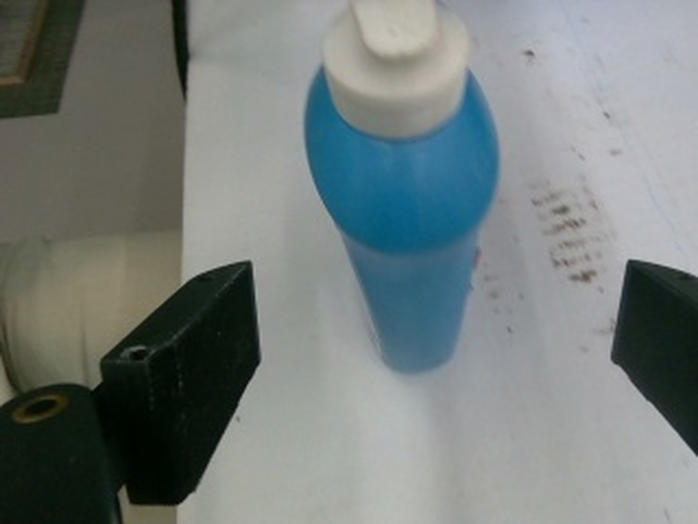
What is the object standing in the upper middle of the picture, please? A blue bottle with a white cap
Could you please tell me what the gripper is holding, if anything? The gripper isn't holding anything; its jaws are open.
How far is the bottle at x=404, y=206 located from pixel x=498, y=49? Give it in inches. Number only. 11.6
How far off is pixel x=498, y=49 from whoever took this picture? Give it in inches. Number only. 13.6
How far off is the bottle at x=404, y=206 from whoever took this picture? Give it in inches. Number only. 4.4
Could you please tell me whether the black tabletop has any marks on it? It's white, with brownish marks.
